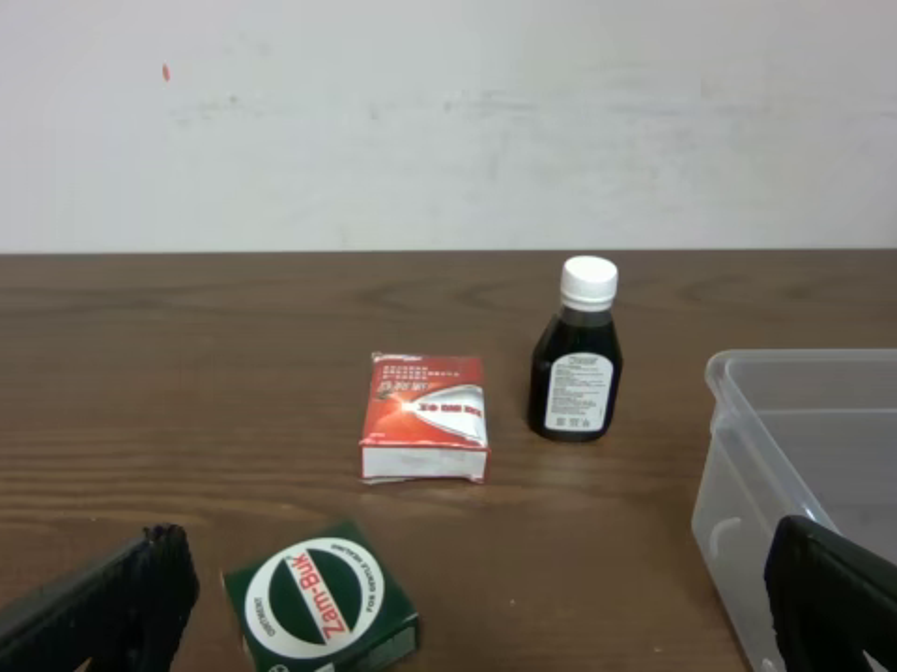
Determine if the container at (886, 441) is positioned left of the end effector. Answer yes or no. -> No.
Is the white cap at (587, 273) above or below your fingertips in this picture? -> In the picture, the white cap at (587, 273) is above the fingertips.
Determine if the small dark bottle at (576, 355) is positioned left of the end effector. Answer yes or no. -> No.
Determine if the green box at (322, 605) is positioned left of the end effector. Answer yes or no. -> Yes.
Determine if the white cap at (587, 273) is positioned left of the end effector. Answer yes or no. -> No.
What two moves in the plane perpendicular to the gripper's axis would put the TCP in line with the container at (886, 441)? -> It's 20.7 cm right and 10.4 cm down.
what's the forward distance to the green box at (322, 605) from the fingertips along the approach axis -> Looks like 9.9 cm.
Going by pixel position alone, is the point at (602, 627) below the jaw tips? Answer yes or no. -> Yes.
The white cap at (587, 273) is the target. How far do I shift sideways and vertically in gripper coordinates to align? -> It's 6.5 cm right and 4.0 cm down.
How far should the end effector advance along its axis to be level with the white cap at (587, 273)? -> That'd be 23.7 cm.
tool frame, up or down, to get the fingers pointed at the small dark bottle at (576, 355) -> It's down.
